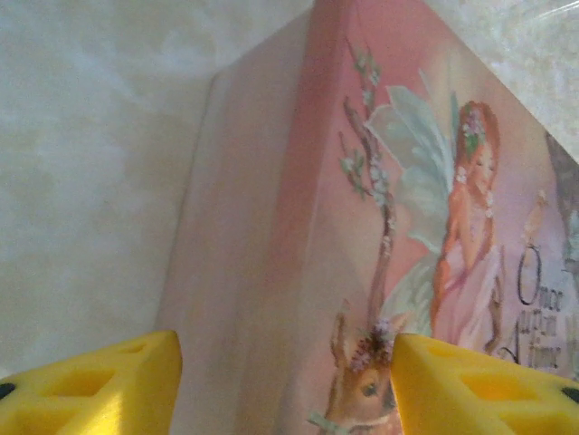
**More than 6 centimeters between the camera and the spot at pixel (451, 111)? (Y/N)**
Y.

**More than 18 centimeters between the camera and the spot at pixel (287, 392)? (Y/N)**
N.

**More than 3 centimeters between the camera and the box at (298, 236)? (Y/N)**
Y.

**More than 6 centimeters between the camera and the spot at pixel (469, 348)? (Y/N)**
Y.

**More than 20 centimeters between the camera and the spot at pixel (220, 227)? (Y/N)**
N.

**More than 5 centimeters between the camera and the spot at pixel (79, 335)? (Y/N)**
Y.

